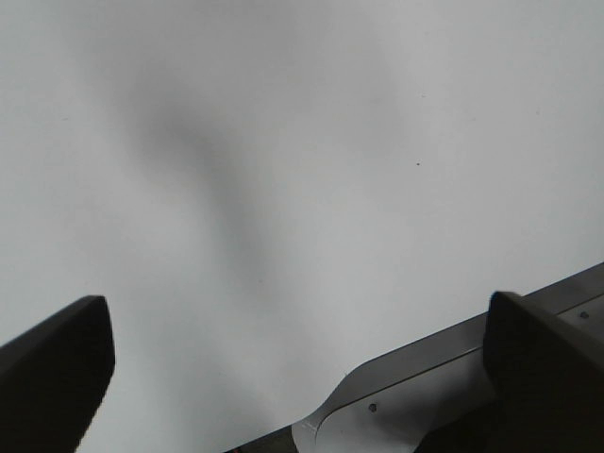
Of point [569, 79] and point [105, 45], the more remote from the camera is point [569, 79].
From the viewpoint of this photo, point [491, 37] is 27 cm away.
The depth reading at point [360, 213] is 29 cm.
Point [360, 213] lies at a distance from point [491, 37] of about 13 cm.
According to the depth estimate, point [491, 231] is 31 cm from the camera.
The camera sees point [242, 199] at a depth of 27 cm.
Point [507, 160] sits 29 cm from the camera.
